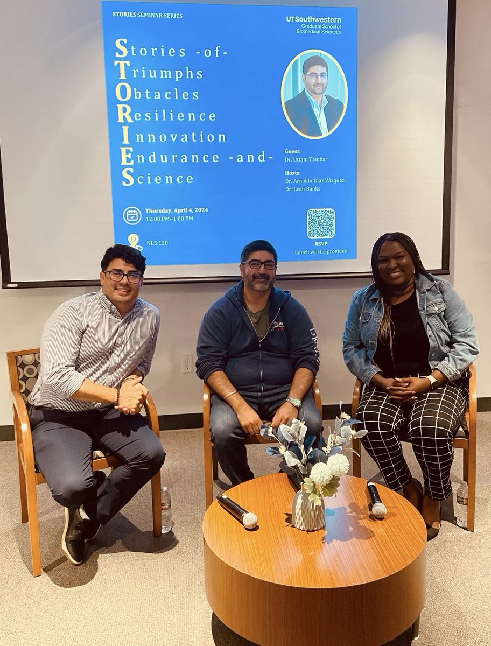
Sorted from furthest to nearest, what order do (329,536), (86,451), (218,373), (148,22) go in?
(148,22)
(218,373)
(86,451)
(329,536)

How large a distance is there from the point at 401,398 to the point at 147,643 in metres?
1.44

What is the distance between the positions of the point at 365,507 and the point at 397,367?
89 centimetres

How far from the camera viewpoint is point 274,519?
1811 mm

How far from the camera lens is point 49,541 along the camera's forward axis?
7.84ft

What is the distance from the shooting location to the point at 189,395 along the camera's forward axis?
3631 mm

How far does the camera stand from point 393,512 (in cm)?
184

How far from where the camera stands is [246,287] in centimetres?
269

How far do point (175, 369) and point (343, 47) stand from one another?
7.37 feet

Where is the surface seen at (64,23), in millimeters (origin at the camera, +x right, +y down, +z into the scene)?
(-1022, -1691, 3080)

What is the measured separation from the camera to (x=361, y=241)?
11.5 feet

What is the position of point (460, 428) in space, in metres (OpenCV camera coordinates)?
(0.97, 0.47, 2.45)

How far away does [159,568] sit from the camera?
86.2 inches

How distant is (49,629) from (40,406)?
2.83 feet

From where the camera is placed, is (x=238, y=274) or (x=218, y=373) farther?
(x=238, y=274)

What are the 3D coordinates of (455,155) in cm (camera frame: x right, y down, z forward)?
(137, -109, 355)

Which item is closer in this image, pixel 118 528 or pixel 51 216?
pixel 118 528

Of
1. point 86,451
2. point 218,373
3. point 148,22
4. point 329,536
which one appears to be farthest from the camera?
point 148,22

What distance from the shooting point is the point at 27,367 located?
2463 millimetres

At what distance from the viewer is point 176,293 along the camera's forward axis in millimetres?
3496

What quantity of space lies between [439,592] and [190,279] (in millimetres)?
2162

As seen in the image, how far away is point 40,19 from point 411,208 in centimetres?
246

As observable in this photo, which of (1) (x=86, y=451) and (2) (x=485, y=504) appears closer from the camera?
(1) (x=86, y=451)
